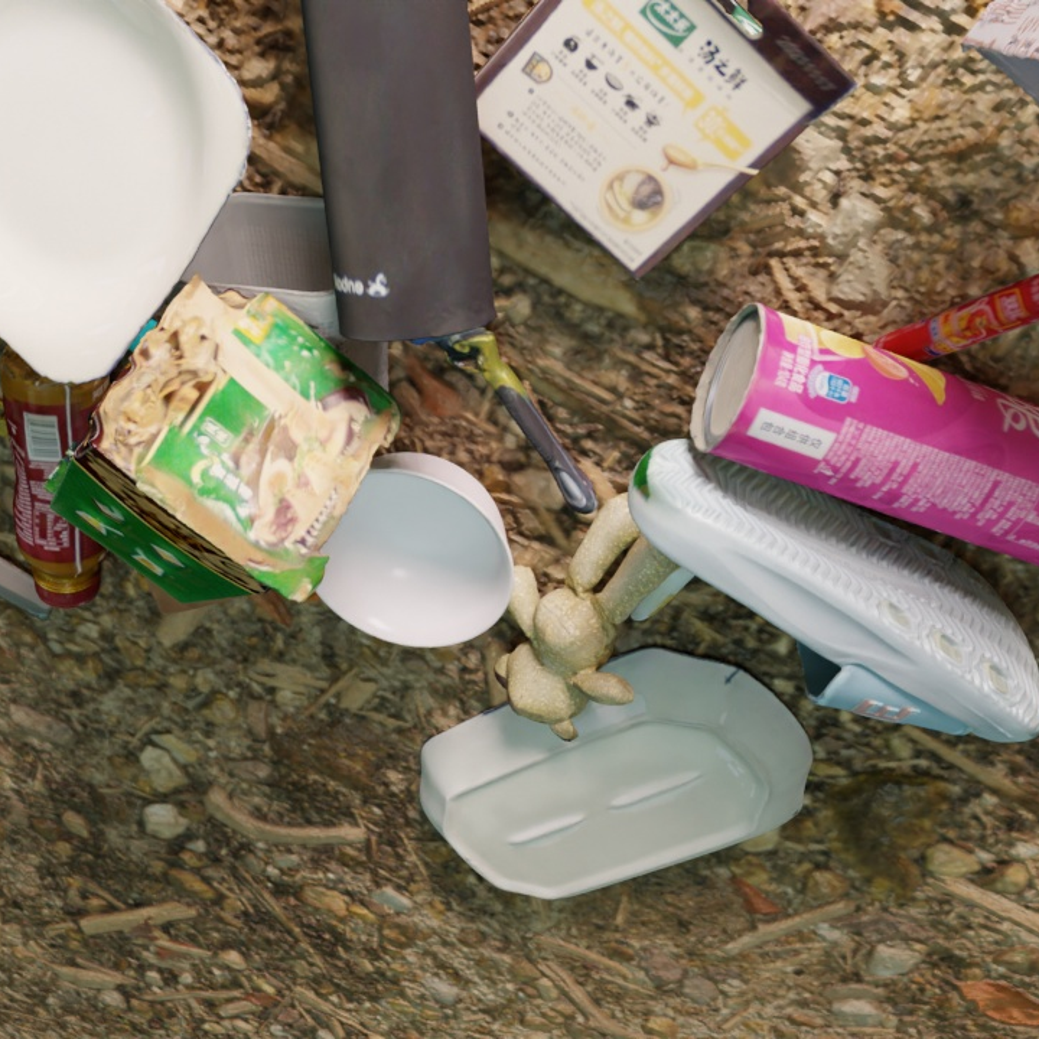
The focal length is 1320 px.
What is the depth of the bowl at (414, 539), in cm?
71.5
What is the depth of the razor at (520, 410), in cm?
67.7
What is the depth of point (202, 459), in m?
0.54
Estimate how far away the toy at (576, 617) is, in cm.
73.1
